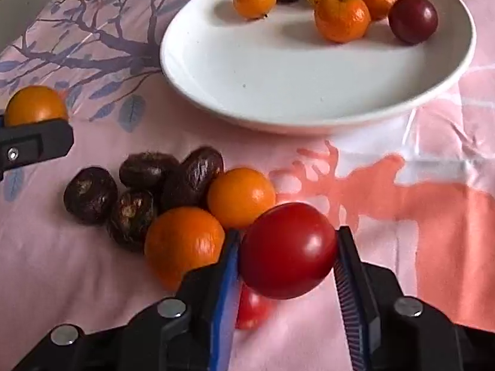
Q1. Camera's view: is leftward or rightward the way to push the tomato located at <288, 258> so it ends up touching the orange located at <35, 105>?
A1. leftward

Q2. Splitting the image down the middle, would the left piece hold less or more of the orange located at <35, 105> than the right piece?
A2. more

